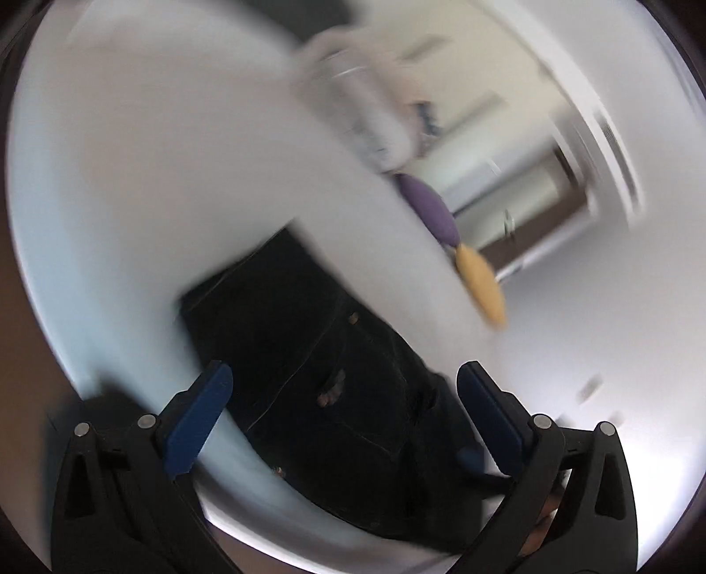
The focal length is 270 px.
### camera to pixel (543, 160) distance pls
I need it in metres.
2.284

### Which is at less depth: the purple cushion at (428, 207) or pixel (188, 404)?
pixel (188, 404)

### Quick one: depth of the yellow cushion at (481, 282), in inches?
43.9

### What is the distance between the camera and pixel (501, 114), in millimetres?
1896

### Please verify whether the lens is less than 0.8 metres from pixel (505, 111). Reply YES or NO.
NO

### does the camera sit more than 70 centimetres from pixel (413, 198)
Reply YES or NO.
YES

